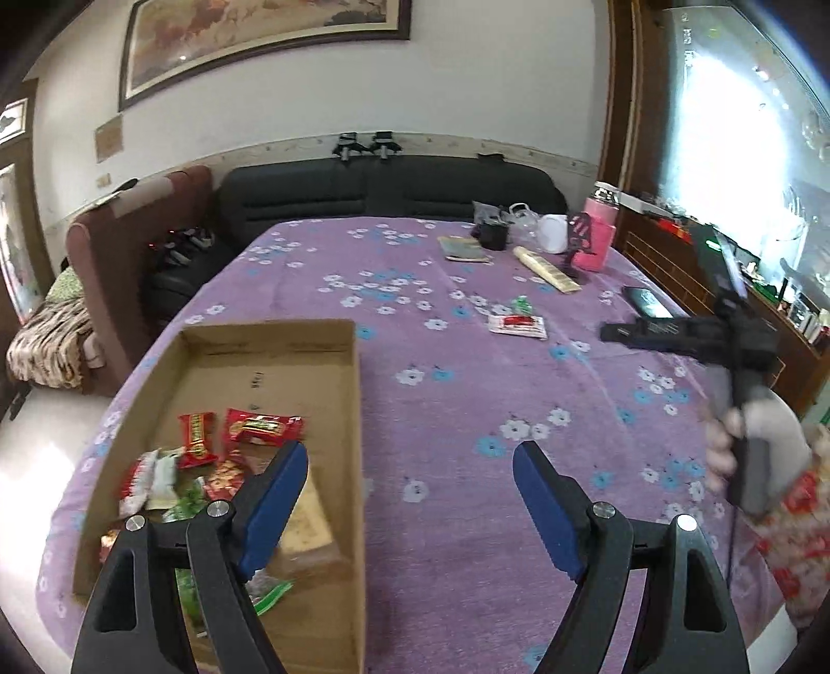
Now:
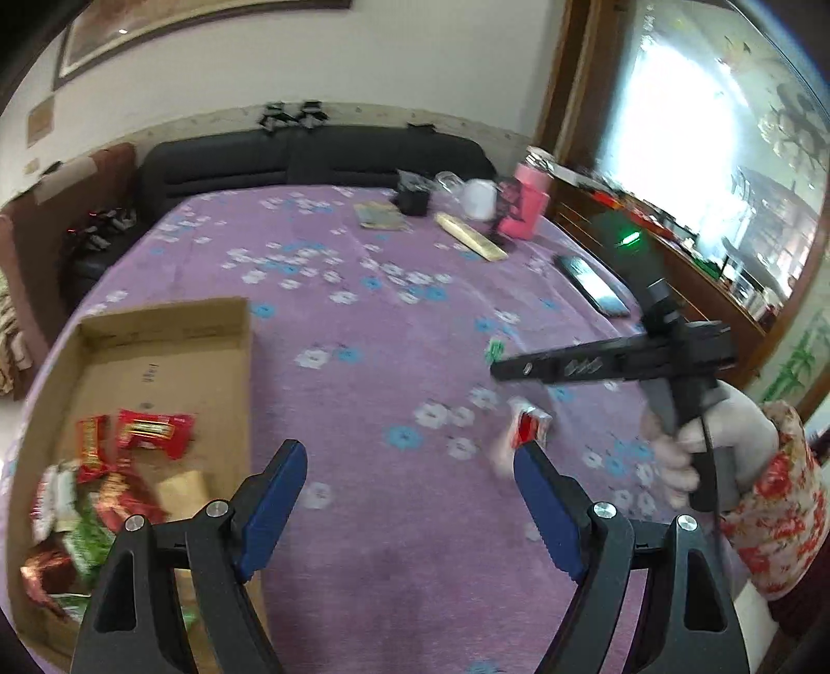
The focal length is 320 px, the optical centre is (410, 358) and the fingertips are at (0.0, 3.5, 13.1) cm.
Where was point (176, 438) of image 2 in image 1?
[286, 436]
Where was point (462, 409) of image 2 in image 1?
[540, 425]
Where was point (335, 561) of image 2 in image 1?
[426, 547]
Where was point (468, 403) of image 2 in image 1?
[545, 420]
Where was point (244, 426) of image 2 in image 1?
[354, 430]
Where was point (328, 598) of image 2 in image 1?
[418, 578]
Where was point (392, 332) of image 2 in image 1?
[480, 357]
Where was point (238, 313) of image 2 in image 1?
[346, 333]
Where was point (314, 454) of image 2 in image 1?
[412, 457]
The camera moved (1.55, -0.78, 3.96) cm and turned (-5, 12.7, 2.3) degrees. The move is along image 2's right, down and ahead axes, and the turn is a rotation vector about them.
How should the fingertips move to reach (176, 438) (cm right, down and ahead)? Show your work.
In image 1: (286, 436)
Lens distortion: too large to triangulate
Depth ~ 16.3 cm
Right of the camera ~ -15.3 cm
Down from the camera ~ 5.3 cm
Offset = (right, down, depth) - fingertips = (-15.3, 5.3, 16.3) - (0.0, 3.5, 13.1) = (-15.3, 1.8, 3.2) cm
Between the fingers? no
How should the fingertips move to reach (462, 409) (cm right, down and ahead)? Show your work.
In image 1: (540, 425)
Lens distortion: too large to triangulate
Depth ~ 25.1 cm
Right of the camera ~ 4.2 cm
Down from the camera ~ 4.1 cm
Offset = (right, down, depth) - fingertips = (4.2, 4.1, 25.1) - (0.0, 3.5, 13.1) = (4.2, 0.6, 12.0) cm
Between the fingers? no
